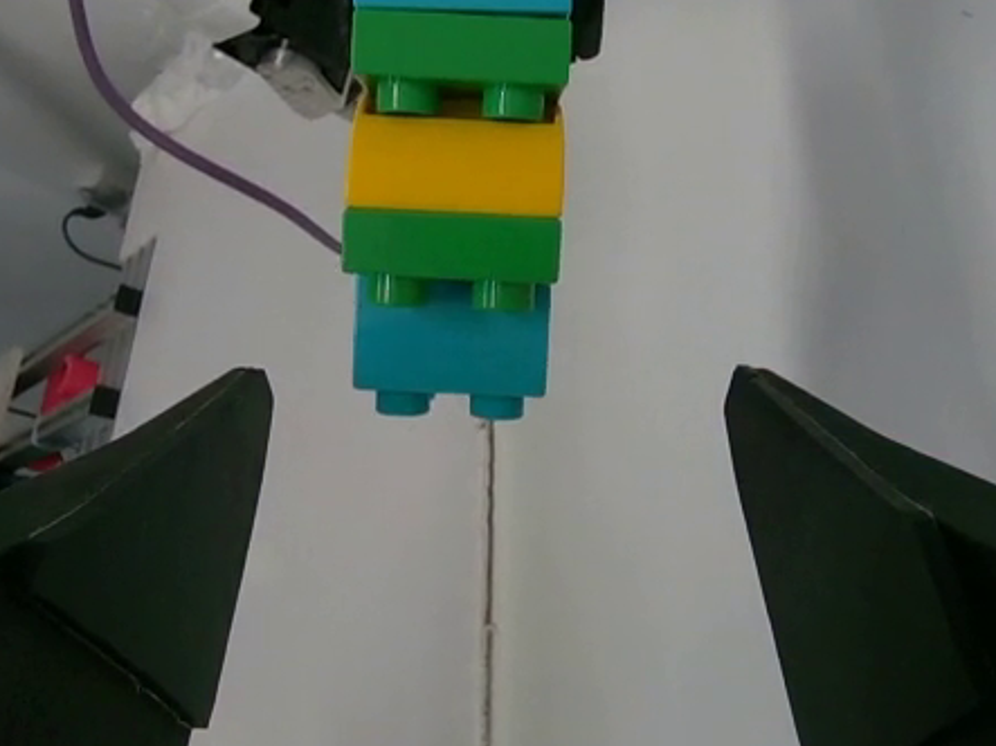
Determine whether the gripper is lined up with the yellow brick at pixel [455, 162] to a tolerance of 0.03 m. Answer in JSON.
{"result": false}

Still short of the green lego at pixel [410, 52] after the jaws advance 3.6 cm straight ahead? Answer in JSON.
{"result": false}

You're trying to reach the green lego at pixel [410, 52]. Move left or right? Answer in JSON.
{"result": "left"}

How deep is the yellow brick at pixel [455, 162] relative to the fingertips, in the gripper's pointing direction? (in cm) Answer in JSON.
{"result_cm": 1.3}

